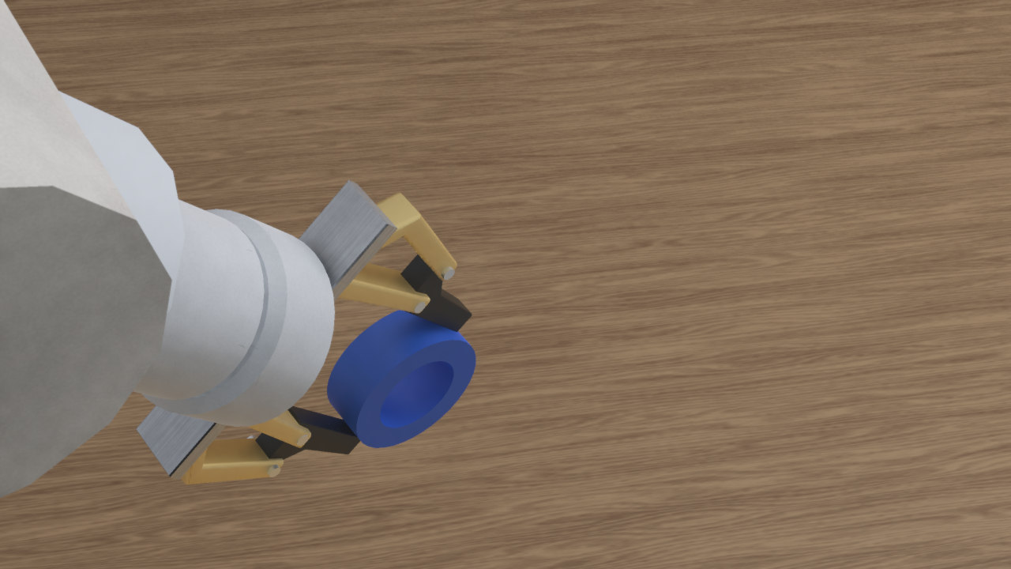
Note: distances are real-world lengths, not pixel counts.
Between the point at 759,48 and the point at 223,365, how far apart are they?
1819mm

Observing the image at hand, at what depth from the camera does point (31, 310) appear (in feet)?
1.093

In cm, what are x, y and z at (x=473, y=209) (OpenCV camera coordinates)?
(-4.0, -9.2, 196.4)

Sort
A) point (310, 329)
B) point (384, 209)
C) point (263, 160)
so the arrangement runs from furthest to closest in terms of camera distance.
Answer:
point (263, 160)
point (384, 209)
point (310, 329)

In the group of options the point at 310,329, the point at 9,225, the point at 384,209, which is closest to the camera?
the point at 9,225

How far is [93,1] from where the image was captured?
2.144 m

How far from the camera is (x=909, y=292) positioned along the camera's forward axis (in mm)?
1932

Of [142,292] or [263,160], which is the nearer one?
[142,292]

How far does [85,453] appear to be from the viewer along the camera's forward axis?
1711 mm

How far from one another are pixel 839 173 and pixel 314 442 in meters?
1.586

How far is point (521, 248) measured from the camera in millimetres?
1931

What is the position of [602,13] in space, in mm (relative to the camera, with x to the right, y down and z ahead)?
(134, -375, 2202)

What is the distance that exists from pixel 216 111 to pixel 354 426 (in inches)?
60.48

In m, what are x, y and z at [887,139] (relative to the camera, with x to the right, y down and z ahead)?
(0.502, -0.191, 2.091)

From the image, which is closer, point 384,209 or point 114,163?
point 114,163

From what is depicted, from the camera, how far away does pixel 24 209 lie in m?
0.311

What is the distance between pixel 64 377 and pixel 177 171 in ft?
5.409

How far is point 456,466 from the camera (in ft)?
5.689

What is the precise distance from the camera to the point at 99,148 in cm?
38.4

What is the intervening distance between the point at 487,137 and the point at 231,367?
1605 mm

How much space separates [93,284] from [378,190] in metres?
1.640

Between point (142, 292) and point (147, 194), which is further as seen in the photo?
point (147, 194)

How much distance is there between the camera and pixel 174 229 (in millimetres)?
399
